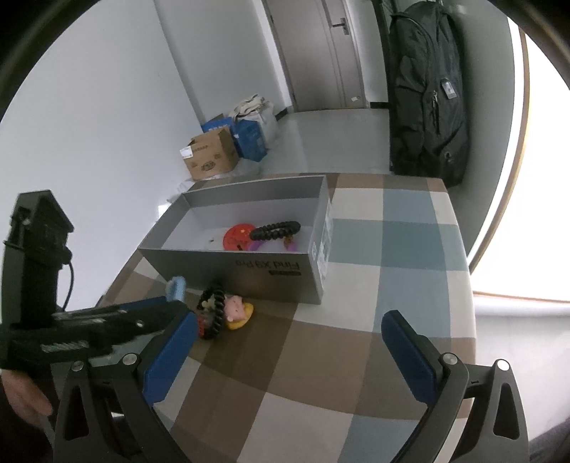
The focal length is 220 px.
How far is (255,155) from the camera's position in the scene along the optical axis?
1.347 m

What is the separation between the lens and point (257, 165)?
124.7cm

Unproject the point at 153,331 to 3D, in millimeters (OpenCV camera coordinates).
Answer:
(-89, 54, 115)

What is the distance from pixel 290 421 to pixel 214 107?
170.0 centimetres

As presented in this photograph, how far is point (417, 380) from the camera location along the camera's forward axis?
6.3 cm

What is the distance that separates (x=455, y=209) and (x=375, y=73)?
207.8 cm

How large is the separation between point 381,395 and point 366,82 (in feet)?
8.184

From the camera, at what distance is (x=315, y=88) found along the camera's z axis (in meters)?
1.937

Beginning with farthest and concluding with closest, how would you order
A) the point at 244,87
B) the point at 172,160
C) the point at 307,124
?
the point at 307,124 > the point at 244,87 > the point at 172,160

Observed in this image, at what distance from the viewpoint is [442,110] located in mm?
260

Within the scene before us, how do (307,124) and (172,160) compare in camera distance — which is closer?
(172,160)

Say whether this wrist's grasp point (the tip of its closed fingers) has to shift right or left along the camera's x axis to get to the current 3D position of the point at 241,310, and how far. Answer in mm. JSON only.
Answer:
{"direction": "left", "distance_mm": 41}

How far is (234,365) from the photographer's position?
0.153 m

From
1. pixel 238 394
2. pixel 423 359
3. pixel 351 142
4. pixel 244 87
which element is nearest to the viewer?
pixel 423 359

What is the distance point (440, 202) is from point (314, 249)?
18.7cm

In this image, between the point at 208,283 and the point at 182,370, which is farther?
the point at 208,283

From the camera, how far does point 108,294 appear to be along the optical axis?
0.246 meters

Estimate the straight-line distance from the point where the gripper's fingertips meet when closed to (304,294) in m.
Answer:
0.038

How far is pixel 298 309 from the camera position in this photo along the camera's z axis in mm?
177

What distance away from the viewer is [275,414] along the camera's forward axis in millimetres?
120

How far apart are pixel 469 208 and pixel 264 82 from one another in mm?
2180

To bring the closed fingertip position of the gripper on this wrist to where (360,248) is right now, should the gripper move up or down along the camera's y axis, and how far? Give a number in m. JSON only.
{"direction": "up", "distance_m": 0.036}

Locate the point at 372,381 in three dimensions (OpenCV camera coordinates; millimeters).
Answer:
(55, 91, 122)

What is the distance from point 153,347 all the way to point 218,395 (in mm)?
100

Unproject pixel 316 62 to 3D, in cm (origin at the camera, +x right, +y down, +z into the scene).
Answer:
(27.2, -194.0, 168.6)

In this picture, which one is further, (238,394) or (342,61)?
(342,61)

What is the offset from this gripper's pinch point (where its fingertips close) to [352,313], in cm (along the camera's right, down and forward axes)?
(4.7, 1.5, 3.4)
